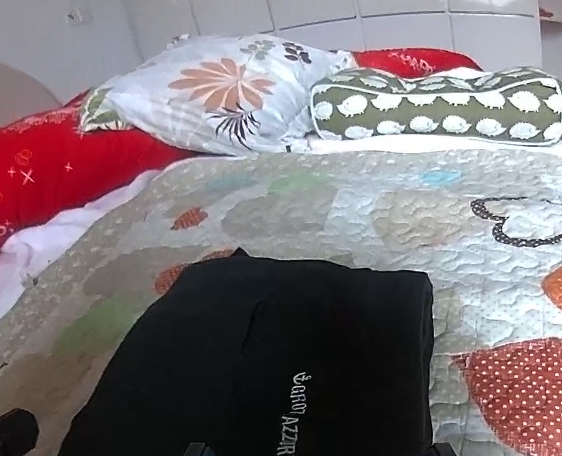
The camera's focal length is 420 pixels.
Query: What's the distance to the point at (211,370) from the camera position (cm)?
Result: It's roughly 22.2cm from the lens.
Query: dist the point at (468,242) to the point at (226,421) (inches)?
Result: Best guess: 10.1in.
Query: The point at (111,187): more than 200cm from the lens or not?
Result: no
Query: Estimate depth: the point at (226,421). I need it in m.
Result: Looks like 0.189m.
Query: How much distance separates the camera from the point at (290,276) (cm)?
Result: Around 26.9cm.
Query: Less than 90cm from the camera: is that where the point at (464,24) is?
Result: no
